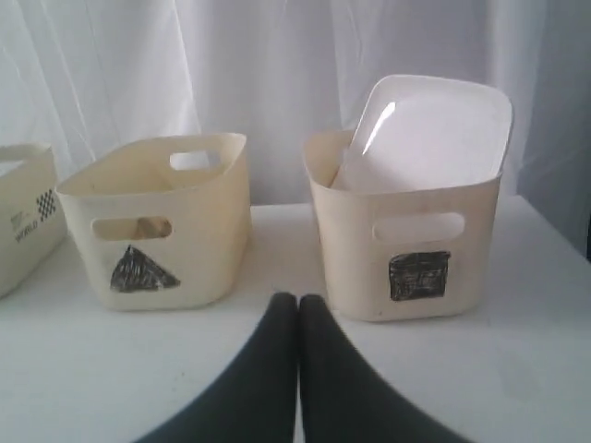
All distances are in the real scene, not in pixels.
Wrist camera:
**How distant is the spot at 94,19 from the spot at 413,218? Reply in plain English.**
The real-world distance between the spot at 413,218 and the spot at 94,19 is approximately 24.5 inches.

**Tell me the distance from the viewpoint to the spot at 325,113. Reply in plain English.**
Along the camera's viewing axis, the spot at 325,113 is 29.4 inches out.

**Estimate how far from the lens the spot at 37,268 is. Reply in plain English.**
The spot at 37,268 appears at a camera distance of 23.5 inches.

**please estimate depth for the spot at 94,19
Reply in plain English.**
The scene depth at the spot at 94,19 is 28.7 inches.

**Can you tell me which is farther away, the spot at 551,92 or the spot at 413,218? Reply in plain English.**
In this photo, of the spot at 551,92 and the spot at 413,218, the more distant one is the spot at 551,92.

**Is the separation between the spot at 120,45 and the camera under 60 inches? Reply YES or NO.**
YES

